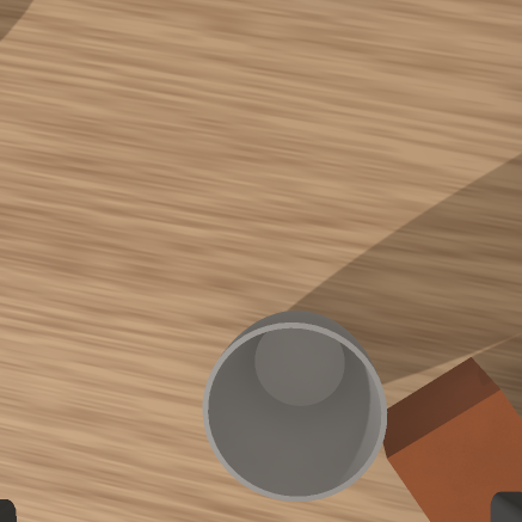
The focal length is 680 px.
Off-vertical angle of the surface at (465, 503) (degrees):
90
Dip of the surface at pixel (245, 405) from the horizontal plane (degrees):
79
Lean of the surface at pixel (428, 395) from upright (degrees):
0
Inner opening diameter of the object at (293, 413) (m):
0.063
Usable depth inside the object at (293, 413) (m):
0.074
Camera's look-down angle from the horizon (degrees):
82
